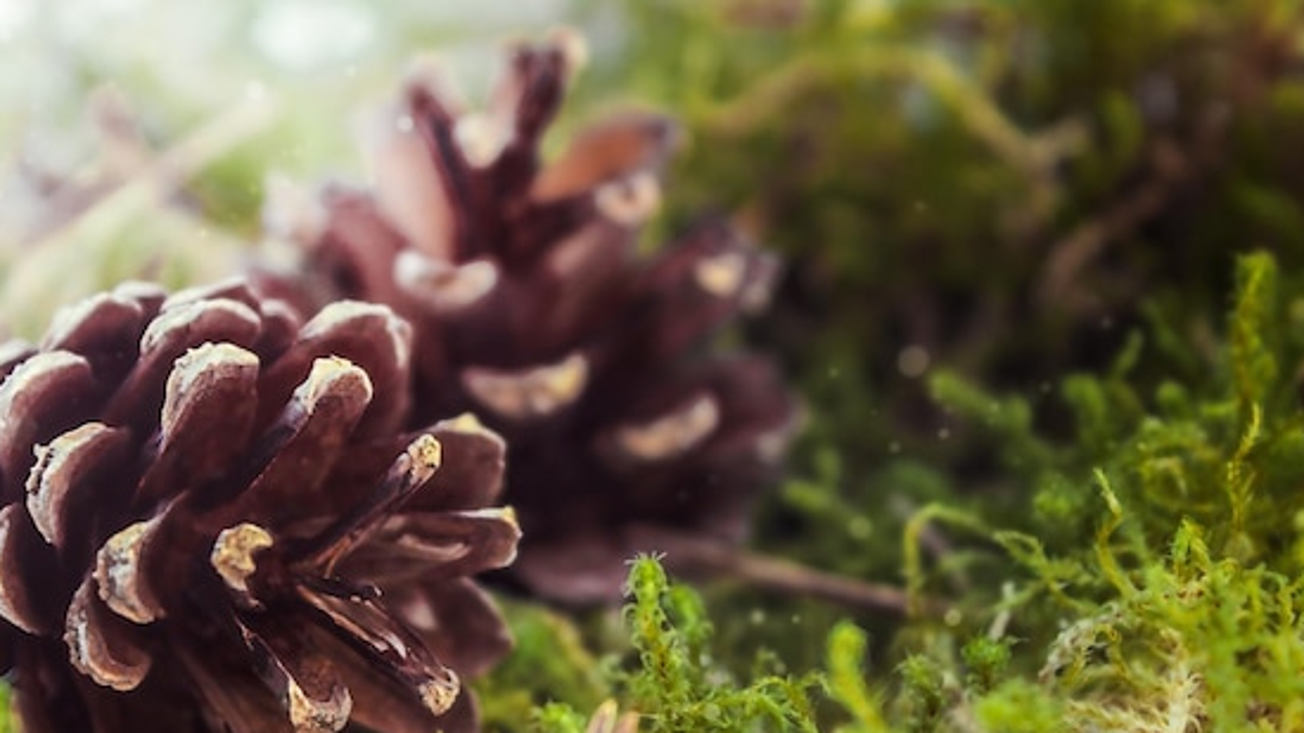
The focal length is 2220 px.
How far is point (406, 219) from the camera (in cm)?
19.9
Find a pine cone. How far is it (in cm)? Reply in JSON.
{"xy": [207, 549], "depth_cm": 16.5}
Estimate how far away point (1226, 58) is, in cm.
22.8
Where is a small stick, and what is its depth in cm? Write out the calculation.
Position in the image: (783, 575)
Edge pixels: (641, 542), (937, 610)
Apparent size = sqrt((937 - 641)**2 + (610 - 542)**2) = 304 px
Physical size ~ 2.8 cm
Distance from the camera = focal length * physical size / apparent size = 2220 * 2.8 / 304 = 20.4 cm
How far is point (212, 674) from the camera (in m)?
0.16
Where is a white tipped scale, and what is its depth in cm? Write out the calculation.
Position in the image: (529, 387)
Edge pixels: (470, 394), (586, 380)
Apparent size = sqrt((586 - 470)**2 + (394 - 380)**2) = 117 px
Physical size ~ 1.0 cm
Distance from the camera = focal length * physical size / apparent size = 2220 * 1.0 / 117 = 19.0 cm
